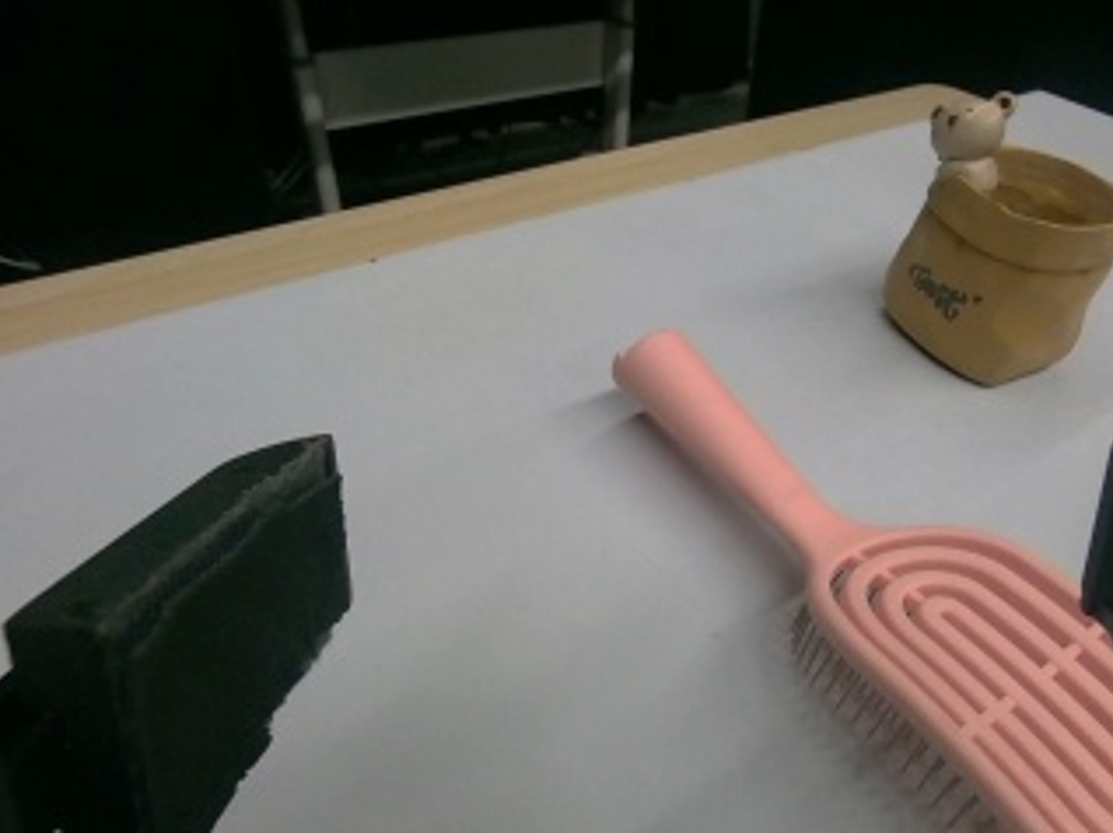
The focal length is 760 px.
How much distance separates the camera from the hairbrush at x=978, y=684? Answer in cm. Round it. Tell me briefly.
Roughly 18 centimeters.
The small tan round holder at x=1006, y=257 — how wide is it in reality? Answer in cm. Round it. Answer in a sentence.
I'd say 7 centimeters.
What's the length of the vector from the small tan round holder at x=1006, y=257 to the pink handle at x=666, y=376? Answer in cm. Round it. Tell me briefly.
Roughly 14 centimeters.
